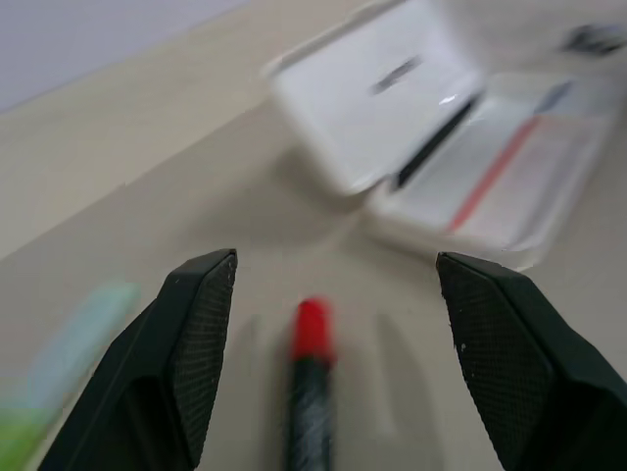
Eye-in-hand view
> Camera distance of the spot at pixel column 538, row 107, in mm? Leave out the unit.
314
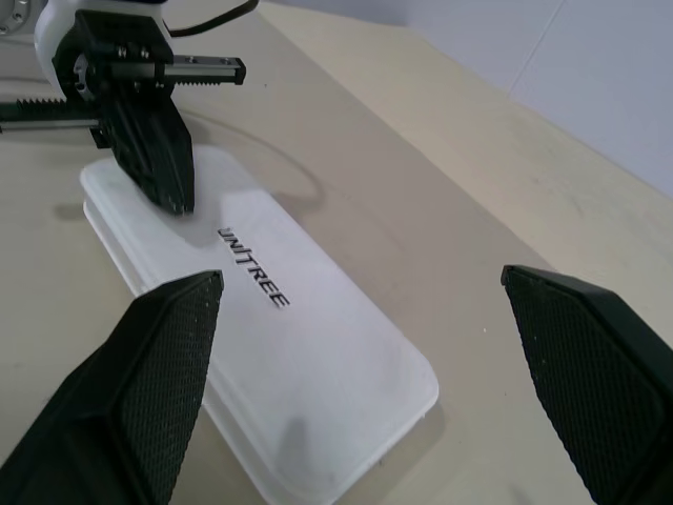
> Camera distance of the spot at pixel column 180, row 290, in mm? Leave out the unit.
81
